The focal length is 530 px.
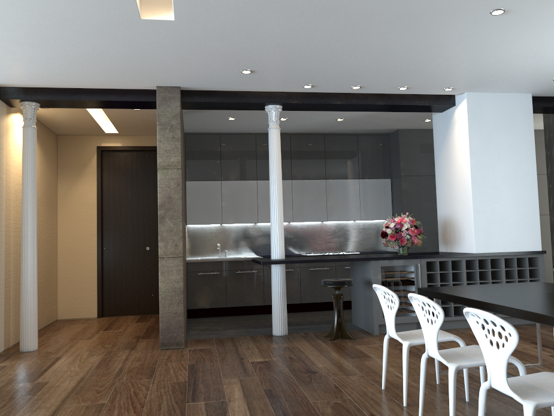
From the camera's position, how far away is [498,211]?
22.1 feet

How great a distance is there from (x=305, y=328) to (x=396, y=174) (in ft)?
11.3

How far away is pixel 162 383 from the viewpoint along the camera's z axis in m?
4.55

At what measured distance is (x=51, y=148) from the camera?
27.5 ft

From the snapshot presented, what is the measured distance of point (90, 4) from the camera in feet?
13.1

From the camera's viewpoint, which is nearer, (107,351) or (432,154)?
(107,351)

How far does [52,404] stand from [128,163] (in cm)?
546

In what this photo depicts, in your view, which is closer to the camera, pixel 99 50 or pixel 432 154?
pixel 99 50

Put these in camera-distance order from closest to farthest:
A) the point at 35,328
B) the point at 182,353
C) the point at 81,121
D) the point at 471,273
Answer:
the point at 182,353
the point at 35,328
the point at 471,273
the point at 81,121

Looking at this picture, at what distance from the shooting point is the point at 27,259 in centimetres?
621

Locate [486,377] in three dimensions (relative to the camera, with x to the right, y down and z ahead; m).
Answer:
(1.74, 1.40, 4.40)

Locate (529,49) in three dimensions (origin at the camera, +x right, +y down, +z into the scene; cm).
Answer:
(251, -158, 522)

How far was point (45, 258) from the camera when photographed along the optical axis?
795cm

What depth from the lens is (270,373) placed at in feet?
15.7

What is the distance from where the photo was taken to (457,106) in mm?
6974

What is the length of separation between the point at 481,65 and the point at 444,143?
5.90ft

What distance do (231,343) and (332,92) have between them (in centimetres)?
334

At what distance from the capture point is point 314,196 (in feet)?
29.9

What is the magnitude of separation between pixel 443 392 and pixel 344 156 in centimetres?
569

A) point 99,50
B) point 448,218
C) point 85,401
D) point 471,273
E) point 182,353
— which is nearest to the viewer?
point 85,401

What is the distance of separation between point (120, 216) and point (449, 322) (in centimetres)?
544

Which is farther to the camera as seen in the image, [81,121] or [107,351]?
[81,121]

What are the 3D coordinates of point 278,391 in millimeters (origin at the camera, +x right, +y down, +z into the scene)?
(15, 1443, 4213)
